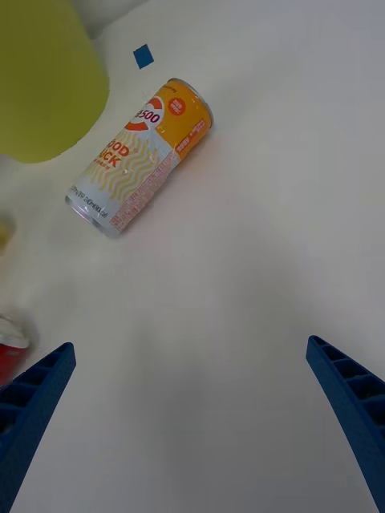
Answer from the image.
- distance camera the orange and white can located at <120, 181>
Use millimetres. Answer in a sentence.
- As far as I can tell, the orange and white can located at <120, 181> is 236 mm from the camera.
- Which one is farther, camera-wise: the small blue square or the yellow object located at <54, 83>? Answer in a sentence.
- Ranking the small blue square and the yellow object located at <54, 83> by depth, the farther comes out as the small blue square.
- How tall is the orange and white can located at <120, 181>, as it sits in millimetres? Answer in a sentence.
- The orange and white can located at <120, 181> stands 54 mm high.
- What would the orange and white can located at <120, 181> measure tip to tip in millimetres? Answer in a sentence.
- The overall length of the orange and white can located at <120, 181> works out to 128 mm.
